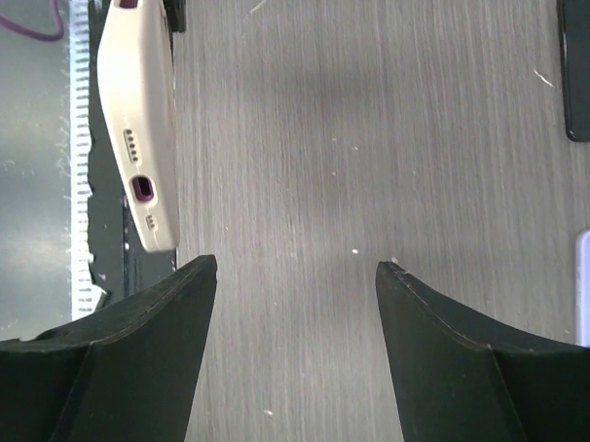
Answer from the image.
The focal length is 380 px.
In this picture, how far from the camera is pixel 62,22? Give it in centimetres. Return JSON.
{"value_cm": 45.1}

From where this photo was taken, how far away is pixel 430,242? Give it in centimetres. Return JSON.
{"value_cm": 36.4}

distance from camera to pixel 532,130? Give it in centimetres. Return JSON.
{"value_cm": 35.1}

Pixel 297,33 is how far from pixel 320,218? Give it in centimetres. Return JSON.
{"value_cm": 19.6}

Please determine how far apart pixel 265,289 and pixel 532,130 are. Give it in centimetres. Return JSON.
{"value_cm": 29.9}

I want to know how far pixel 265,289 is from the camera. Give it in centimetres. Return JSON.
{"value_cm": 39.2}

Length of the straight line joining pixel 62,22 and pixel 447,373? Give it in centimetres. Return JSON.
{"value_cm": 55.0}

